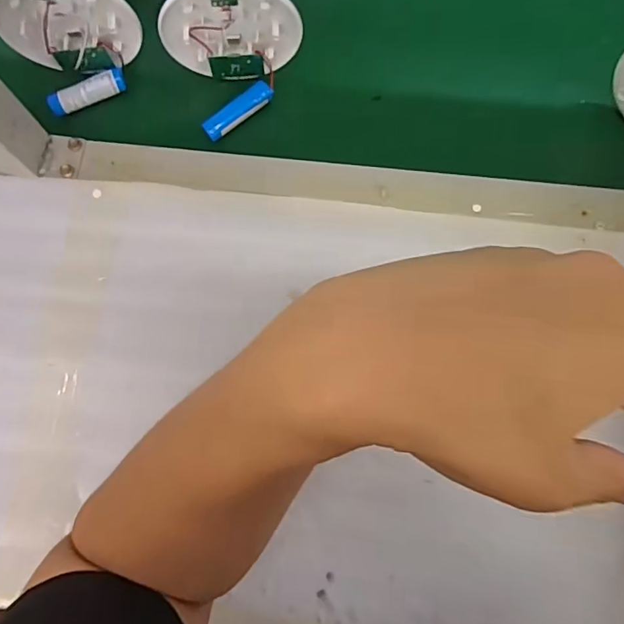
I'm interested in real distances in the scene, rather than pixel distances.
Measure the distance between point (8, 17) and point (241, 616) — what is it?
18.17 inches

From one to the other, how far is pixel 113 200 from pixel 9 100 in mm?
101

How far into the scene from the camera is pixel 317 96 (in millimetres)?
627

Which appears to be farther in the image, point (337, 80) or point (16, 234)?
point (337, 80)

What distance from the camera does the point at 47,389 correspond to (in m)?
0.362

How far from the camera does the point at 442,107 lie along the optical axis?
620 millimetres

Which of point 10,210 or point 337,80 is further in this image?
point 337,80

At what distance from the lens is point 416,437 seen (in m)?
0.152

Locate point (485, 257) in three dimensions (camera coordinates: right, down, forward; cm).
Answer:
(5.6, -1.8, 16.3)

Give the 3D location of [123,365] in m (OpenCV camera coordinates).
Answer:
(-0.144, 0.039, 0.379)

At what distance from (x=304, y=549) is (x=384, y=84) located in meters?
0.537

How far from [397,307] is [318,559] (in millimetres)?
264

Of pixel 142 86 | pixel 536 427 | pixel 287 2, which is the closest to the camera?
pixel 536 427

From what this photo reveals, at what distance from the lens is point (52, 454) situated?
1.179ft

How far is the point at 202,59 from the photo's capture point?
0.400 m

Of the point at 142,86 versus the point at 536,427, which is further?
the point at 142,86

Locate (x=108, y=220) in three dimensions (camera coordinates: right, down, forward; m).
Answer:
(-0.165, -0.075, 0.391)

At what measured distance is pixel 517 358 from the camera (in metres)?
0.149

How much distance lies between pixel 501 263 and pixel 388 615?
0.930ft

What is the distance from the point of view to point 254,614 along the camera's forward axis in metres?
0.348

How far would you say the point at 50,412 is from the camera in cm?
35.9

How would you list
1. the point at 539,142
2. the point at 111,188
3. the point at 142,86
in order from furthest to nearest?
the point at 539,142, the point at 142,86, the point at 111,188

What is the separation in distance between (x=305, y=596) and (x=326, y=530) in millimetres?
42
